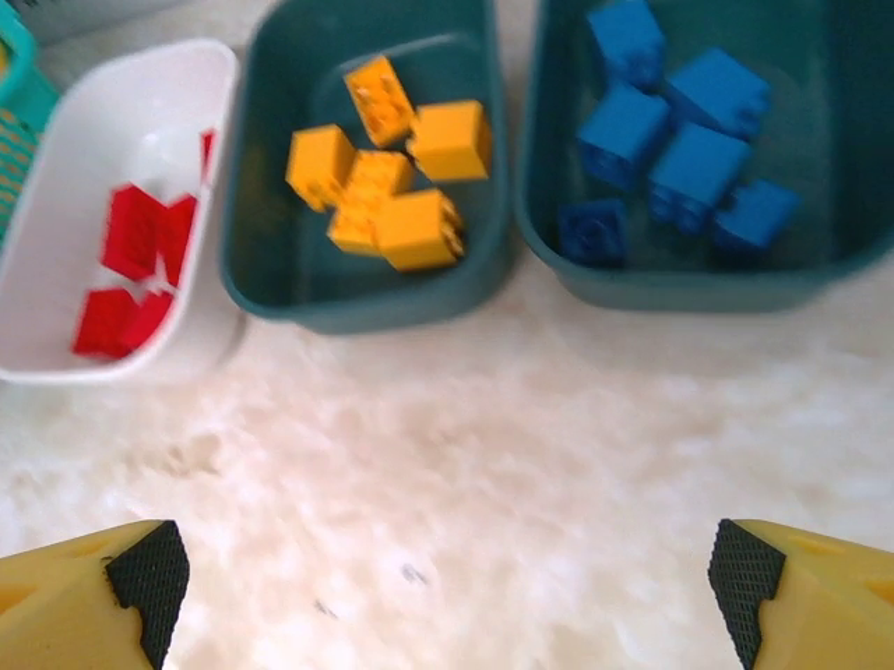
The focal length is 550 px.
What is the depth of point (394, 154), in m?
0.372
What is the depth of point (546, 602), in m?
0.259
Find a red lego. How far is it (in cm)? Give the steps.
Position in the image: (109, 307)
Edge pixels: (100, 356), (110, 290)
Span in the image = √((110 − 100)² + (356 − 290)²) = 67 px
True span ≈ 4.7 cm
Depth = focal length × true span / span in the image = 550 × 4.7 / 67 = 38.6 cm
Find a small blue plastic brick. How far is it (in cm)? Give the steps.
Position in the image: (700, 166)
Edge pixels: (663, 157), (724, 196)
Span in the image = √((724 − 663)² + (196 − 157)²) = 72 px
True span ≈ 3.6 cm
Depth = focal length × true span / span in the image = 550 × 3.6 / 72 = 27.5 cm
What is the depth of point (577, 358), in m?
0.294
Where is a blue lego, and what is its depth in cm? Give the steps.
Position in the image: (715, 94)
Edge pixels: (670, 79), (770, 103)
Span in the image = √((770 − 670)² + (103 − 79)²) = 103 px
True span ≈ 5.1 cm
Depth = focal length × true span / span in the image = 550 × 5.1 / 103 = 27.2 cm
